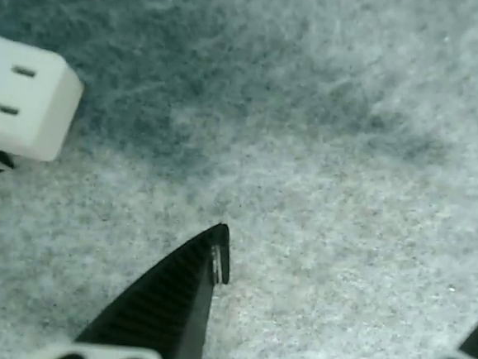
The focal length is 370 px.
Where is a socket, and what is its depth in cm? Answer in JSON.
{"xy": [24, 107], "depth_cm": 10.0}
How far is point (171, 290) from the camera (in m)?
0.094
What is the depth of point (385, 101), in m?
0.121
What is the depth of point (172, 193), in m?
0.137
